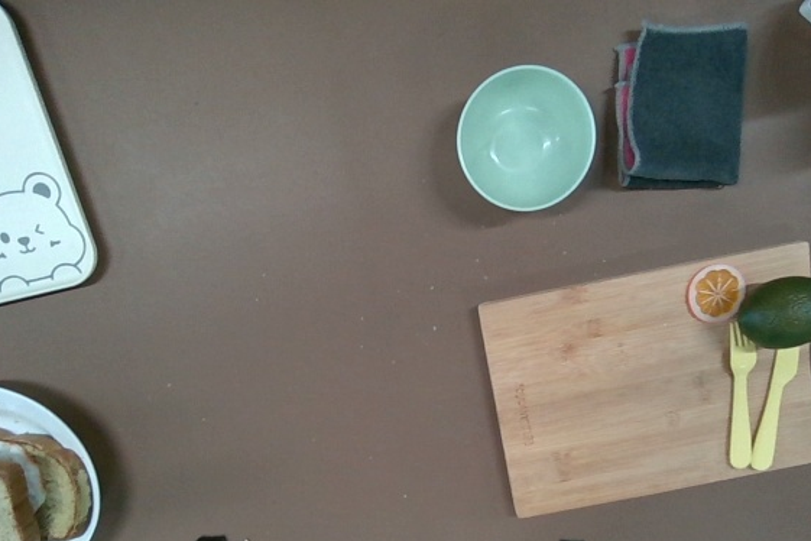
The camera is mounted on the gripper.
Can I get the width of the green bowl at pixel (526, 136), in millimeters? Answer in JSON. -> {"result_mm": 120}
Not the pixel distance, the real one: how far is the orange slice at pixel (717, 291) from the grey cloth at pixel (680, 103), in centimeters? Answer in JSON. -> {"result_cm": 18.0}
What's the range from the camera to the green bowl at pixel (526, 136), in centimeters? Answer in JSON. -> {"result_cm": 51.5}
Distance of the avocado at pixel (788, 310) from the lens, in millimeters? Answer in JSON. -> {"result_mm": 496}
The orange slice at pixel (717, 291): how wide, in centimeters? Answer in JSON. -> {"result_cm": 5.9}
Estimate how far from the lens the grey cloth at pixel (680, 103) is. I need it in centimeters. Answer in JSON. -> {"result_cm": 50.6}
